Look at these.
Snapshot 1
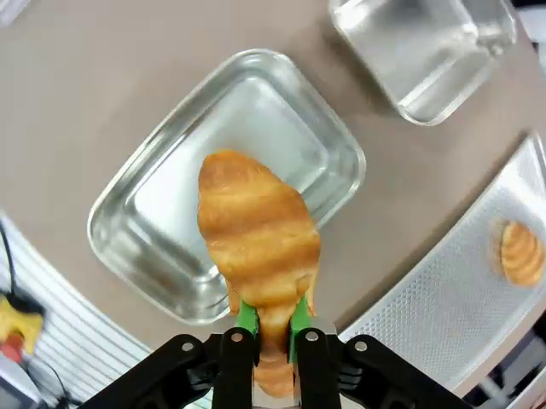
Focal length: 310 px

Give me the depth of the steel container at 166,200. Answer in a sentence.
From where the picture was taken, the steel container at 166,200 is about 24.6 centimeters away.

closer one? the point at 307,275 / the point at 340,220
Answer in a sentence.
Comparing how far the point at 307,275 and the point at 340,220 are from the camera, the nearer is the point at 307,275.

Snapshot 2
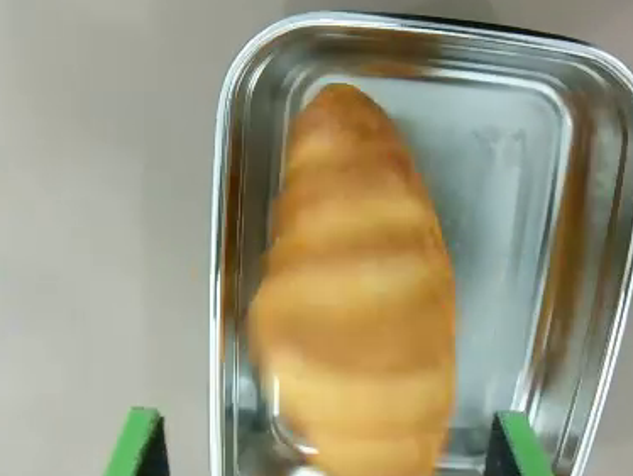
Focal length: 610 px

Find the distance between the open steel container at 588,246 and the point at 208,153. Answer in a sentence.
From the open steel container at 588,246 to the point at 208,153 it is 14.2 centimeters.

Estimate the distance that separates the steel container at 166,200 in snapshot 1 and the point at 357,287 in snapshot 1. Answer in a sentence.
The distance of the steel container at 166,200 in snapshot 1 from the point at 357,287 in snapshot 1 is about 20.8 centimeters.

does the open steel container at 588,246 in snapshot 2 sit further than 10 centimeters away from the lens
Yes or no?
yes

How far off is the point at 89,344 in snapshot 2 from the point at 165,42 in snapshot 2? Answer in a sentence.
The direct distance between the point at 165,42 in snapshot 2 and the point at 89,344 in snapshot 2 works out to 13.7 centimeters.

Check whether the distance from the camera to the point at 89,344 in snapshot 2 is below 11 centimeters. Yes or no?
no

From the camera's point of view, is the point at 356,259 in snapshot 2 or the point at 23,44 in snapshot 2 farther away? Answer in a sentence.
Between the point at 23,44 in snapshot 2 and the point at 356,259 in snapshot 2, the more distant from the lens is the point at 23,44 in snapshot 2.

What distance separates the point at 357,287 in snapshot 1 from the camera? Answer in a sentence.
The point at 357,287 in snapshot 1 is at a depth of 31.2 centimeters.

